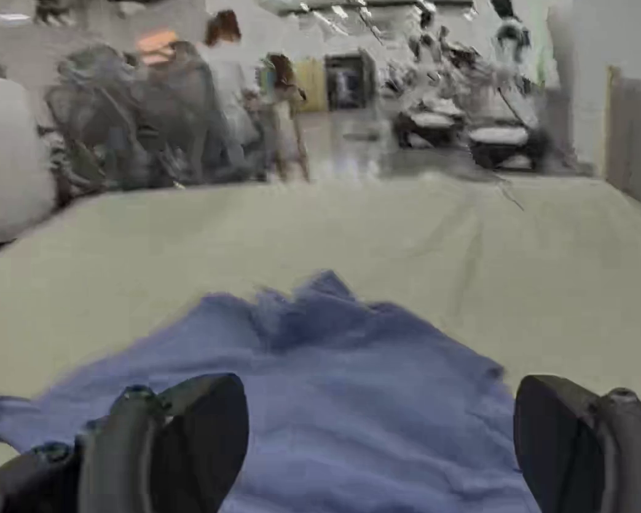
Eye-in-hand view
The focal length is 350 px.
how far between the surface at x=408, y=117 and the surface at x=351, y=251
Roughly is fine.
About 3292 millimeters.
Along the viewing direction, how far away is the surface at x=483, y=63? Roughly is fine.
About 2268 millimeters.
Camera distance of the surface at x=279, y=412? Roughly is fine.
About 353 millimeters.
